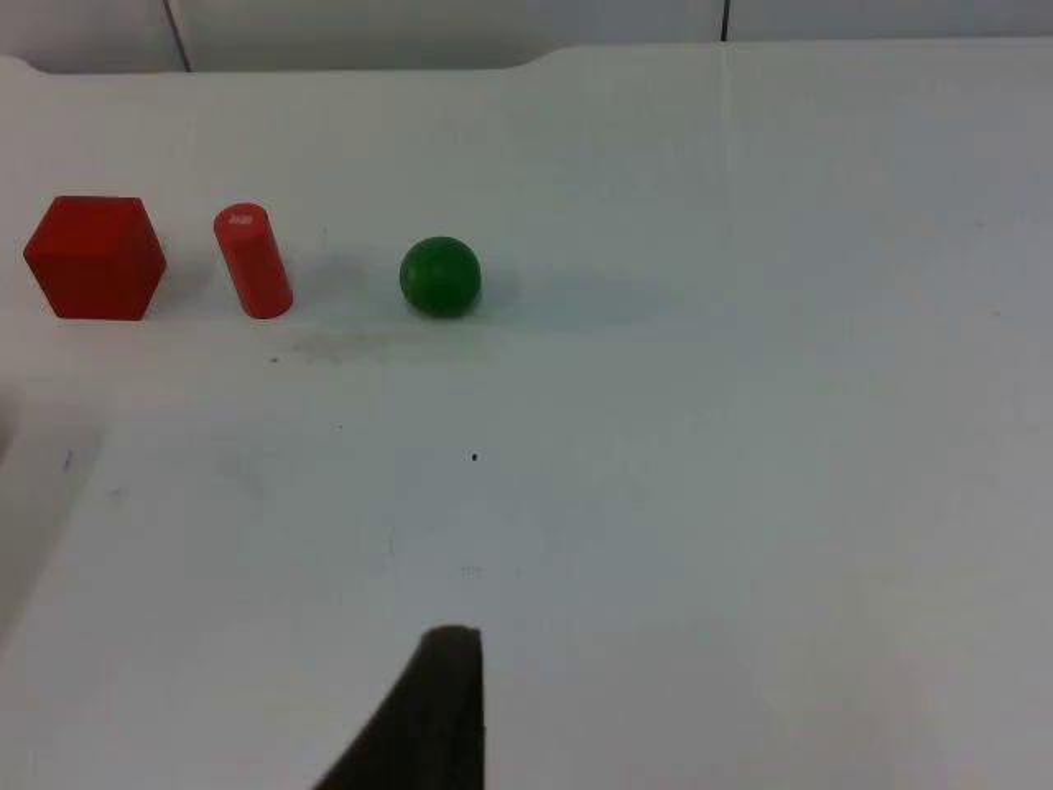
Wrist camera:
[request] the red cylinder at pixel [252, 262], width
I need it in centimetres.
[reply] 2.8
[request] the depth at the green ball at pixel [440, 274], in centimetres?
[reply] 53.3
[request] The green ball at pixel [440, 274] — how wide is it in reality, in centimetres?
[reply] 4.4
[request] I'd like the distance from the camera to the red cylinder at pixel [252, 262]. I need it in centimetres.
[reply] 53.3
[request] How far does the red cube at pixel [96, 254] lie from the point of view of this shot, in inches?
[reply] 20.9
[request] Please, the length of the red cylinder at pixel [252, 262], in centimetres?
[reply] 6.6
